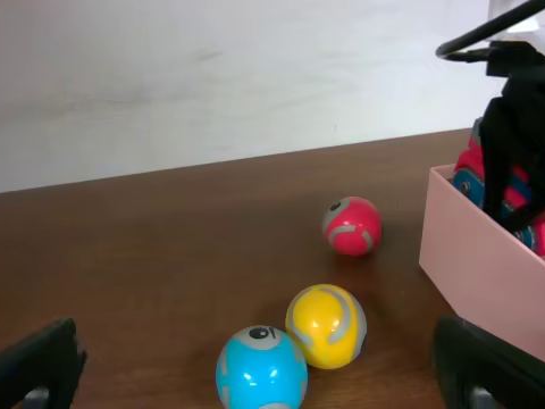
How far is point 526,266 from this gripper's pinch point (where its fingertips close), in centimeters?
19.6

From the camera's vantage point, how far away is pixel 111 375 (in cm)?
28.8

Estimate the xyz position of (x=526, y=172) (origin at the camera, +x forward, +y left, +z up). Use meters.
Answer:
(0.200, -0.136, 0.017)

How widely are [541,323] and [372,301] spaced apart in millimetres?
131

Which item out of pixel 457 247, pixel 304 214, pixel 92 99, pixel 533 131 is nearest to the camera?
pixel 533 131

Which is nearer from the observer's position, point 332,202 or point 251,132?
point 332,202

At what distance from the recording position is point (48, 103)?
555mm

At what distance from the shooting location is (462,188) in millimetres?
283

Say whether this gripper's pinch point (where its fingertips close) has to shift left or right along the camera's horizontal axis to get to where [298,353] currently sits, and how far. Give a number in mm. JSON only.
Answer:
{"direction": "right", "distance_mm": 20}

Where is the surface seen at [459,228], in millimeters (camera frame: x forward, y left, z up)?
(281, -141, -18)

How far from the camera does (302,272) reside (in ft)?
1.211

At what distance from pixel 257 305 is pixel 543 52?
0.903 feet

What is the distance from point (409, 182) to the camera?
1.626 ft

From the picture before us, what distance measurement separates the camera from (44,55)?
0.523 meters

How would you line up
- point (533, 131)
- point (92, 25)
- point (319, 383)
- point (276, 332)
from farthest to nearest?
point (92, 25) → point (319, 383) → point (276, 332) → point (533, 131)

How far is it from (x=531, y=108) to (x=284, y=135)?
1.439ft

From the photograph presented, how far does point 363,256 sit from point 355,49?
33.8cm

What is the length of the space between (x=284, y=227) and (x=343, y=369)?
19.5cm

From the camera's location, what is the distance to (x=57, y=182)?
61.7 cm

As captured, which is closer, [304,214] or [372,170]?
[304,214]

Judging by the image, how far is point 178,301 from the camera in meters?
0.351

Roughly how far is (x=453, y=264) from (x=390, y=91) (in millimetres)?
373

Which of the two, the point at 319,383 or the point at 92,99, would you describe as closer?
the point at 319,383

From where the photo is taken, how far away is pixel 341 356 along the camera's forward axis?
0.250m

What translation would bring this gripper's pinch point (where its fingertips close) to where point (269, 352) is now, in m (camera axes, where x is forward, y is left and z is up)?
(0.128, -0.002, -0.056)

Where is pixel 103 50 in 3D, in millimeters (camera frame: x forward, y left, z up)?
(527, 246, 224)

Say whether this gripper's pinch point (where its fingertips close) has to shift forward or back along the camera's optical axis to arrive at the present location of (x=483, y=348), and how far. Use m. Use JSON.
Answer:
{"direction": "back", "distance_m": 0.019}
